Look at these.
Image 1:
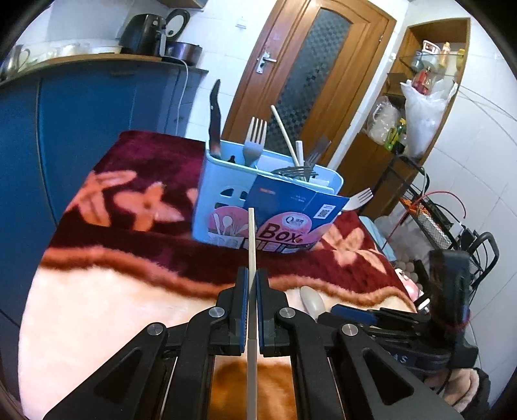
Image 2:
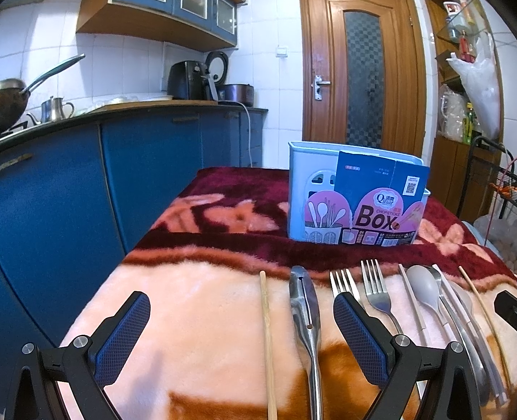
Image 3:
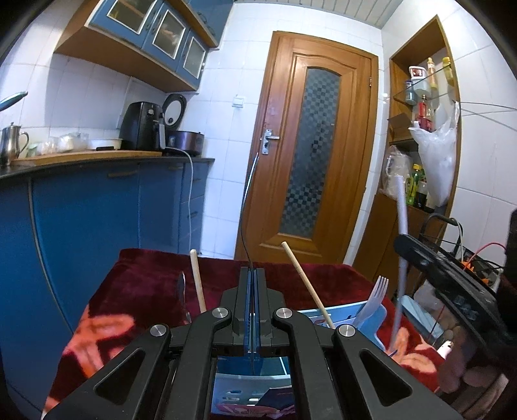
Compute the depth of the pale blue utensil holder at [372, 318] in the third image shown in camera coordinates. about 0.182 m
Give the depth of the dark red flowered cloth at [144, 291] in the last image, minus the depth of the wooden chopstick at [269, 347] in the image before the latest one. 0.156 m
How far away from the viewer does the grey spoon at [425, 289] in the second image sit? about 0.154 m
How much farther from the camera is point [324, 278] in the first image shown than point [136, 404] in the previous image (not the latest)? 0.178 m
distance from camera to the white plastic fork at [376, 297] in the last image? about 0.174 m
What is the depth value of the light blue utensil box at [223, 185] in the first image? about 0.187 m
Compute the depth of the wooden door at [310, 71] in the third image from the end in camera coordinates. about 1.066 m
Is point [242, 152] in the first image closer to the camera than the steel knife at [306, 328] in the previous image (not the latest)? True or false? false
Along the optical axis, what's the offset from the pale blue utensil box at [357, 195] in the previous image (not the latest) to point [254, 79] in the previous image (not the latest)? about 1.213 m
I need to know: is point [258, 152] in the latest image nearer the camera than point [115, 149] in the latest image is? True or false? false
